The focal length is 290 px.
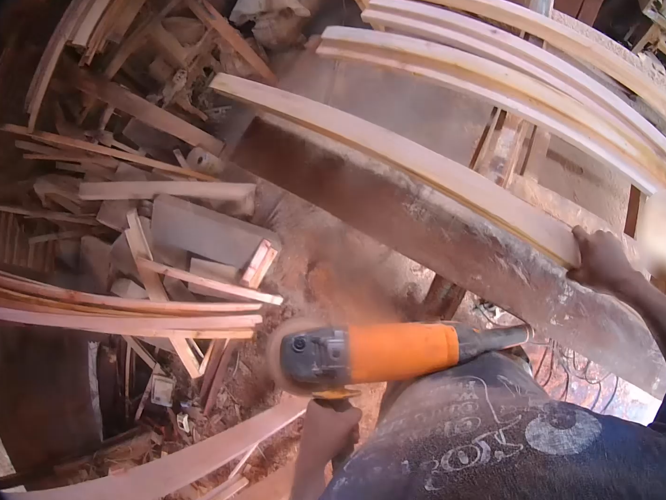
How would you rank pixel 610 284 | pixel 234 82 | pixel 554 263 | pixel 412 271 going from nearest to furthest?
pixel 610 284 → pixel 554 263 → pixel 234 82 → pixel 412 271

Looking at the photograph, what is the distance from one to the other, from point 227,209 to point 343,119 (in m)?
1.104

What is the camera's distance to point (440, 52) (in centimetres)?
53.2

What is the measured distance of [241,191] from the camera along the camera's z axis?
5.124ft

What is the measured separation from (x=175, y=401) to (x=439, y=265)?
6.616ft

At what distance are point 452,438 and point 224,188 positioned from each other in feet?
5.242

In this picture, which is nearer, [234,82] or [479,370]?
[479,370]

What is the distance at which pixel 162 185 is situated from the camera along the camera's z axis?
137.9cm

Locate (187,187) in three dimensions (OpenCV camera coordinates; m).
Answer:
(-0.813, -0.336, 1.428)

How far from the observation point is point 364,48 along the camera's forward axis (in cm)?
61.0

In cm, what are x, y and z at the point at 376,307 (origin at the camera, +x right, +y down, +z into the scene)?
(20.7, 27.8, 136.4)

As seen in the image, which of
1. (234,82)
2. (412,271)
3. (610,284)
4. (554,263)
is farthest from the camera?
(412,271)

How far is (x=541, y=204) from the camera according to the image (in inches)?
19.13

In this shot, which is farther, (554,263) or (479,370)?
(554,263)

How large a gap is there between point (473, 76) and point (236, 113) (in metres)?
1.675

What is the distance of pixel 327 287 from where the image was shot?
4.756ft

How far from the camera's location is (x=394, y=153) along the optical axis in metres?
0.538

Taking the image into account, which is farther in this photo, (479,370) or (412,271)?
(412,271)

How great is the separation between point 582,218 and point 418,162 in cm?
40.0

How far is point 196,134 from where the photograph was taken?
5.181 ft

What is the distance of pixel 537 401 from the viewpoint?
206 millimetres

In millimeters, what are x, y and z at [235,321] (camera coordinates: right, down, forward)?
(-541, 386, 1485)

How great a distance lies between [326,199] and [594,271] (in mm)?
522
